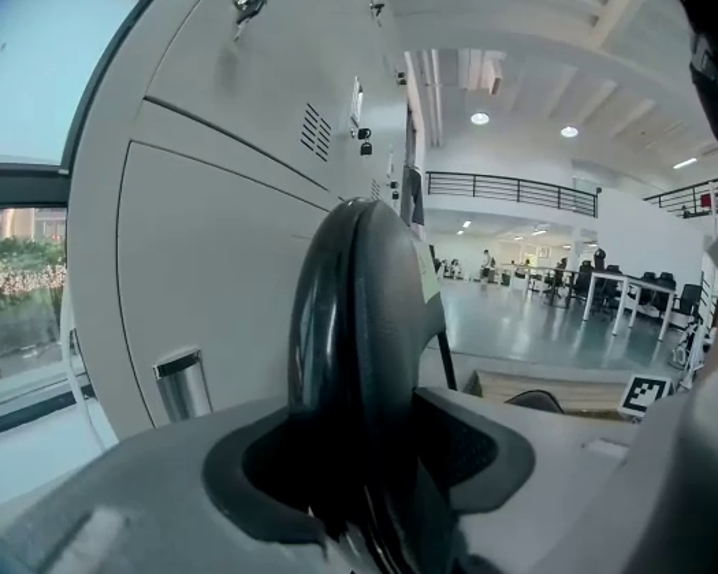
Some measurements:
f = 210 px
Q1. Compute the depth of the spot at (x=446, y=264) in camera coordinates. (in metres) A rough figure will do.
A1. About 6.69 m.

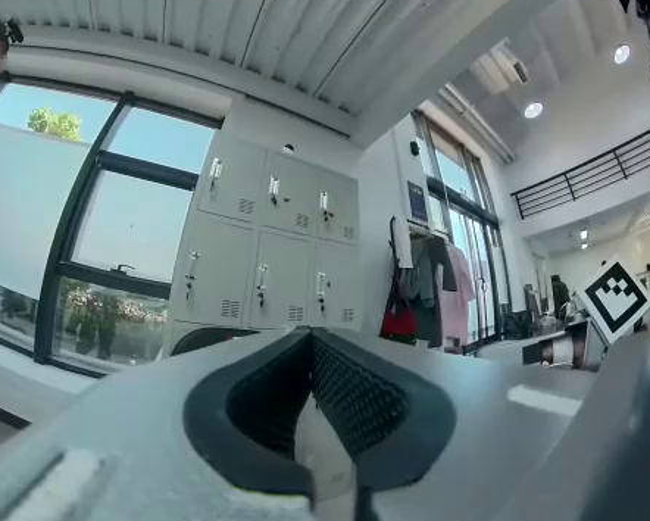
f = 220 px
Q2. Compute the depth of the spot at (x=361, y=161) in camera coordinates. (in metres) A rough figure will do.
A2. About 2.07 m.

